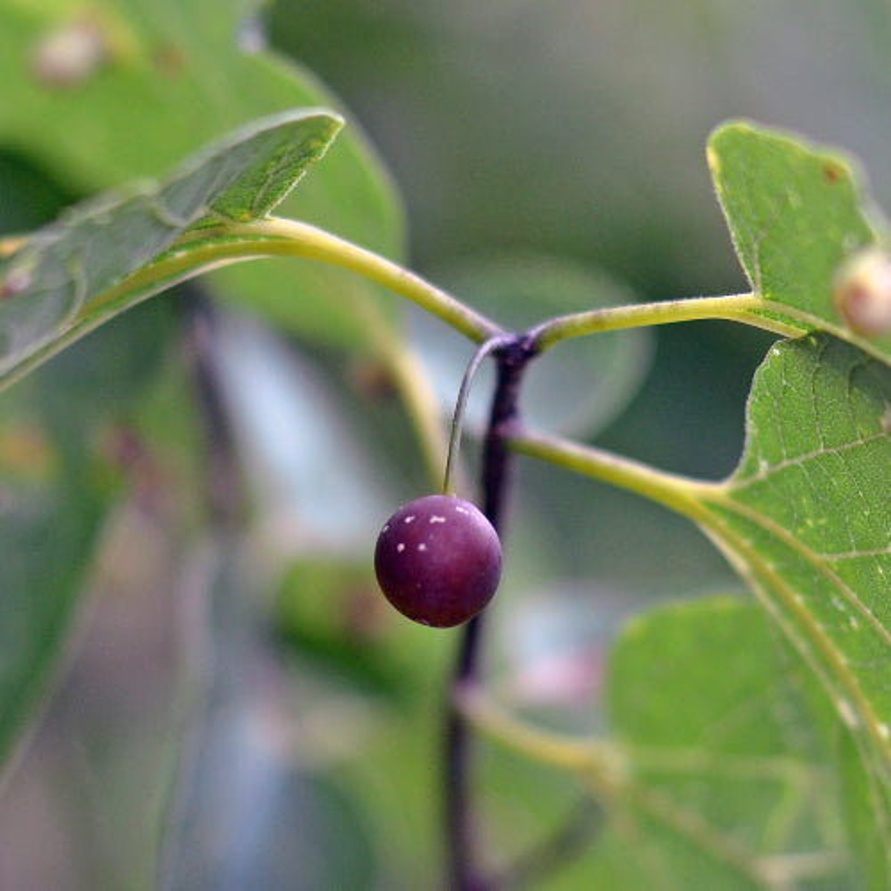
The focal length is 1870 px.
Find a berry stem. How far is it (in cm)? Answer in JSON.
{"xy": [464, 407], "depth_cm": 11.4}
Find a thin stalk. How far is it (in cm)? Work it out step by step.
Location: (326, 253)
Endpoints: (188, 232), (501, 328)
Size in the image = √((501 − 188)² + (328 − 232)²) = 327 px
True size ≈ 2.1 cm
Depth = focal length × true size ÷ size in the image = 1870 × 2.1 ÷ 327 = 12.0 cm
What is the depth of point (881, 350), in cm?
11.3
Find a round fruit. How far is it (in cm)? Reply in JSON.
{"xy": [439, 560], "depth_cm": 11.0}
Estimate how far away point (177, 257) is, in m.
0.119
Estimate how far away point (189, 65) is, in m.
0.169
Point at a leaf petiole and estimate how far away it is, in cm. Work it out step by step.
Location: (672, 316)
Endpoints: (530, 334), (804, 319)
Size in the image = √((804 − 530)² + (334 − 319)²) = 274 px
True size ≈ 1.7 cm
Depth = focal length × true size ÷ size in the image = 1870 × 1.7 ÷ 274 = 11.6 cm
